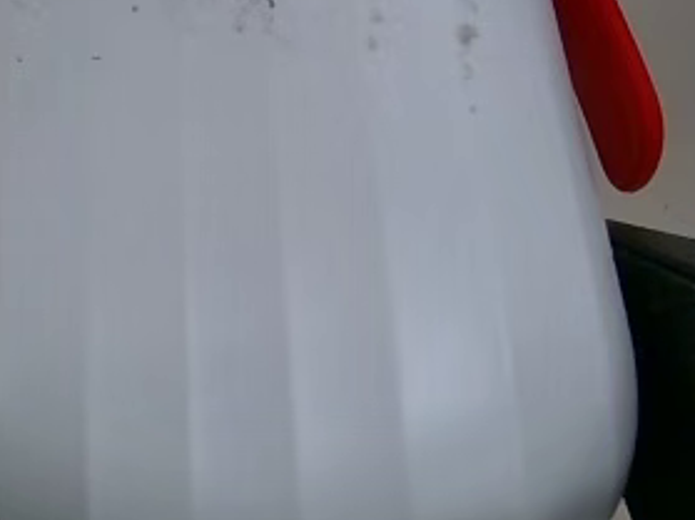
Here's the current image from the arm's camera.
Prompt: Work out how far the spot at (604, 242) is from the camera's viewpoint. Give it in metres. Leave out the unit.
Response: 0.086

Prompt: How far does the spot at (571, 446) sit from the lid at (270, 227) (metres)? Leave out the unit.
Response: 0.027

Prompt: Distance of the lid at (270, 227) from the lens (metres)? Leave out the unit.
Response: 0.077

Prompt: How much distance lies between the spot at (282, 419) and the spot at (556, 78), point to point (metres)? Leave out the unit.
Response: 0.041

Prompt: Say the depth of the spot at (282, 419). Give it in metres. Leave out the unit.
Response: 0.071

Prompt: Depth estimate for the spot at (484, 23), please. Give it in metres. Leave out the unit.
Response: 0.088

